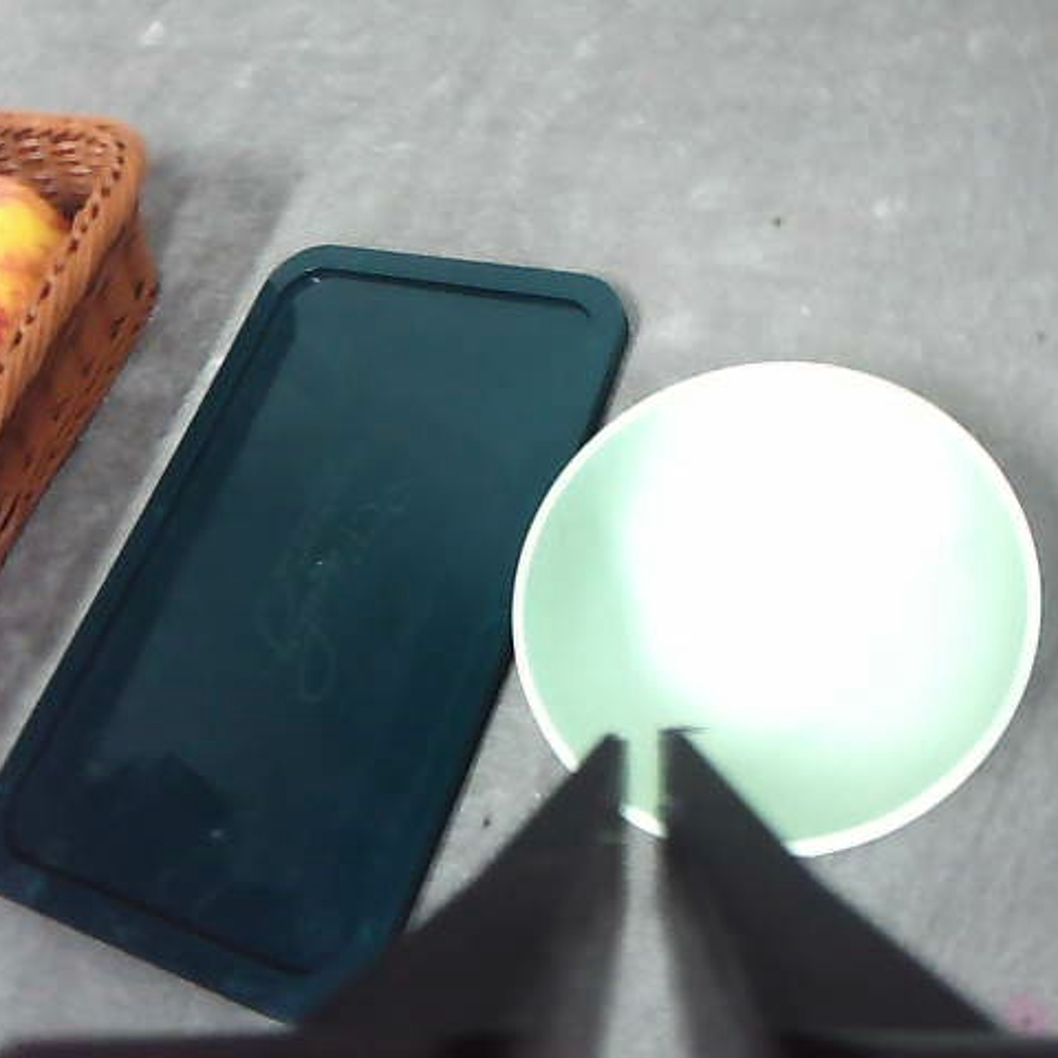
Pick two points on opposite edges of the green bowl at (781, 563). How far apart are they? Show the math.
Actual size ~ 13.5 cm
Edge pixels: (520, 566), (1035, 642)
Apparent size = sqrt((1035 - 520)**2 + (642 - 566)**2) = 521 px
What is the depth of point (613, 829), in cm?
9.9
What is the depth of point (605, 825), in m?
0.099
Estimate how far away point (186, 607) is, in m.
0.362
